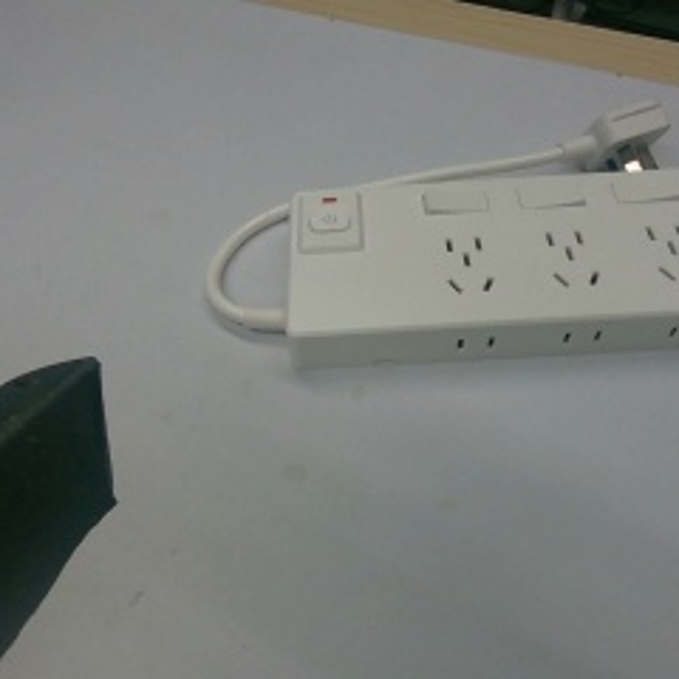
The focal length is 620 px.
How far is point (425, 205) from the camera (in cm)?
28.1
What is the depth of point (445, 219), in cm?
27.7
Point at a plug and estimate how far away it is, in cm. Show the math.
Pixel: (621, 134)
Opposite edges: (587, 137), (657, 137)
Span in the image = 657 − 587 = 70 px
Actual span ≈ 3.5 cm
Distance from the camera = focal length × actual span ÷ span in the image = 620 × 3.5 ÷ 70 = 31.0 cm
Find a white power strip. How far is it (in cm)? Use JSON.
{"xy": [584, 261], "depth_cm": 25.8}
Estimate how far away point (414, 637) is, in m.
0.199
